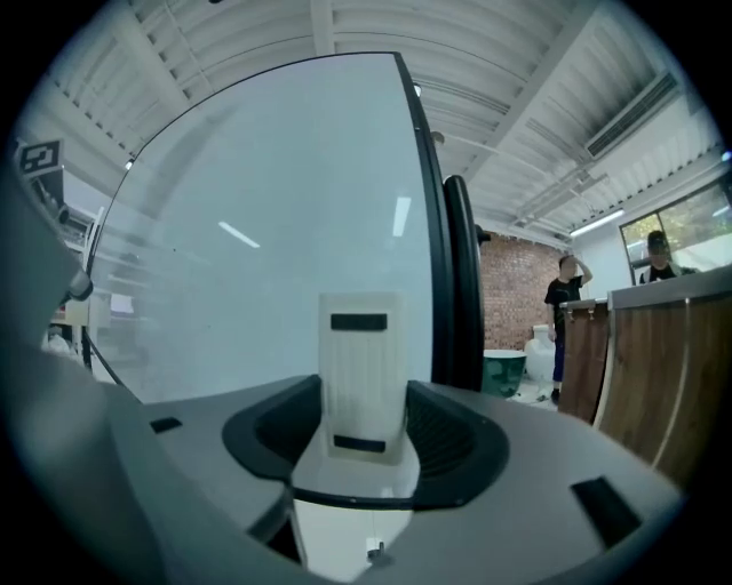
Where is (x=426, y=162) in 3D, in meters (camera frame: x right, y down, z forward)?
(0.066, -0.131, 0.150)

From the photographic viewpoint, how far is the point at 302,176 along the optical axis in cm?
15.7

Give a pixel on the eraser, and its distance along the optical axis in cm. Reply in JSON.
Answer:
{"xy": [364, 371], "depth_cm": 8.6}

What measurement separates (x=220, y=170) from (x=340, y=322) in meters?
0.277

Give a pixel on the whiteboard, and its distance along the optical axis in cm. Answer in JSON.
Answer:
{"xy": [252, 251], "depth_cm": 14.7}

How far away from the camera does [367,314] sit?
91 millimetres

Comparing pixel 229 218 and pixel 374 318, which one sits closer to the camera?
pixel 374 318

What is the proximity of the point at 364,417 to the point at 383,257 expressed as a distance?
0.369 ft

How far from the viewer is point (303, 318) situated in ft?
0.440

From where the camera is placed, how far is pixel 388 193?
0.146 metres

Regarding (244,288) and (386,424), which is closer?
(386,424)

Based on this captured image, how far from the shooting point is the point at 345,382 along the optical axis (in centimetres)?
8.8

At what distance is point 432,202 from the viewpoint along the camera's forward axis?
0.464 feet

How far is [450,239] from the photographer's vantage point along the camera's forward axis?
0.135m

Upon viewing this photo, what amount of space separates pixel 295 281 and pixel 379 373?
0.098 metres

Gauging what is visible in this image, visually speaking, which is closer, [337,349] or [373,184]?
[337,349]

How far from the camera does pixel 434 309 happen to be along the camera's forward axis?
0.129 meters

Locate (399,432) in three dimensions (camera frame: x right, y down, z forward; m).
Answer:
(0.021, 0.080, 0.079)

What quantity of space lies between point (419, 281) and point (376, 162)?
0.423 feet
